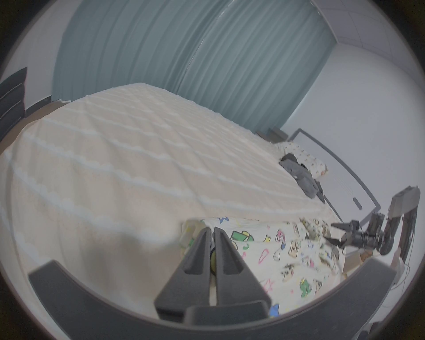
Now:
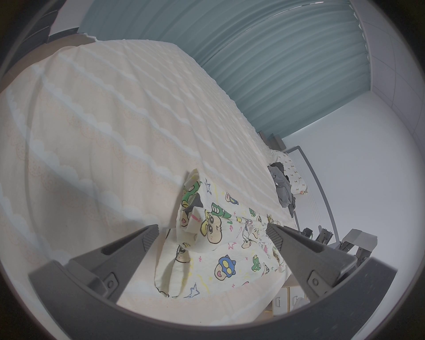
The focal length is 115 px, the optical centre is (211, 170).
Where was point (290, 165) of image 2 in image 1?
[299, 150]
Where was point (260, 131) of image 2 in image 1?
[256, 131]
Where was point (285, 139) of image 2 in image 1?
[284, 127]
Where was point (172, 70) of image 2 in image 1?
[142, 107]
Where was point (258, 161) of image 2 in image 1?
[266, 162]
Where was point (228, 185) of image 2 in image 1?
[242, 212]
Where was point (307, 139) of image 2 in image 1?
[305, 117]
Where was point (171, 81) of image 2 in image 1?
[141, 118]
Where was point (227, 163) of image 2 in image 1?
[232, 184]
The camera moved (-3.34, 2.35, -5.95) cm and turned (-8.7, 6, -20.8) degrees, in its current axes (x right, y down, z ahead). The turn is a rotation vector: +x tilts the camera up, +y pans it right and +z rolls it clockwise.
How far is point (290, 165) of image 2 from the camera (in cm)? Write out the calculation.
Match in image 1: (299, 150)
Lens distortion: too large to triangulate
Estimated depth ≈ 141.3 cm
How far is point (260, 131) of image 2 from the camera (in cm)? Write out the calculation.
Match in image 1: (256, 131)
Lens distortion: small
With the camera's turn undone = (256, 131) rotated by (8.7, -6, 20.8) degrees = (259, 130)
Disparity in x = 259 - 260 = -1 px, too small to triangulate
Estimated depth ≈ 176.3 cm
